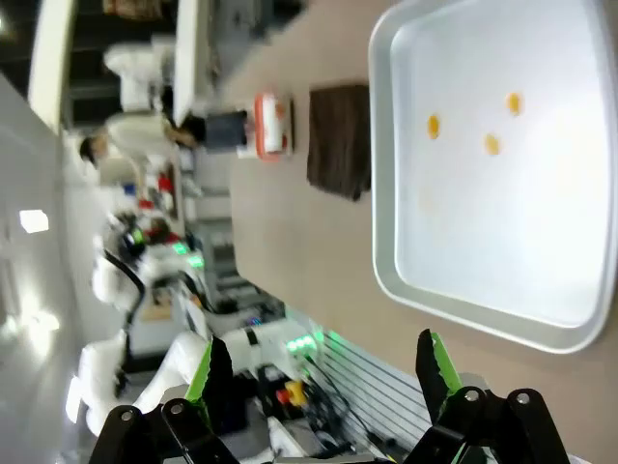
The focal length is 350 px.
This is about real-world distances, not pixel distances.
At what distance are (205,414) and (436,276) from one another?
0.34m

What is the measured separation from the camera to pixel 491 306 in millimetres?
322

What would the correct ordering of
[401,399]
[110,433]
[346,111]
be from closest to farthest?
[110,433], [346,111], [401,399]

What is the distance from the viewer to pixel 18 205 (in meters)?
2.90

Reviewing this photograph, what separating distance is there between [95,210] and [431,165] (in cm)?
585.8

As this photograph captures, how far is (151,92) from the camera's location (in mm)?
4605

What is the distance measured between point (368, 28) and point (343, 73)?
8.9cm

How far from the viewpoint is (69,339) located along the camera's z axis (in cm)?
394.3

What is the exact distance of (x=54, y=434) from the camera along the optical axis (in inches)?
97.78

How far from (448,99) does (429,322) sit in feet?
0.87

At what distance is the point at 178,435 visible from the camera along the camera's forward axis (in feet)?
0.27

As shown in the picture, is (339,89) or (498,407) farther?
(339,89)

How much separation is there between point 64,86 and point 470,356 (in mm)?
6363

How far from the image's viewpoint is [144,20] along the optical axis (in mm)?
4402

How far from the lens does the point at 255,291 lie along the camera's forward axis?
8.528 feet

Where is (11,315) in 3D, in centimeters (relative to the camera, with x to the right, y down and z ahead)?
(-271.5, 70.0, 233.1)

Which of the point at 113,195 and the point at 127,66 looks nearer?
the point at 127,66

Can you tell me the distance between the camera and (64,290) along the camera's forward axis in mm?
4210

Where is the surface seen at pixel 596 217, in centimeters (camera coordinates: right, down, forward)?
(23.4, -1.7, 21.9)

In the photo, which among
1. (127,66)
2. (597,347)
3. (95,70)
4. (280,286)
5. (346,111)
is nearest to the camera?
(597,347)

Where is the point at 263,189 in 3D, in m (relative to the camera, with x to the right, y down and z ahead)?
(-0.112, -0.119, 0.854)

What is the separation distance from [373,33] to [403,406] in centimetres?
69.2

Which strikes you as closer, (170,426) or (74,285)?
(170,426)
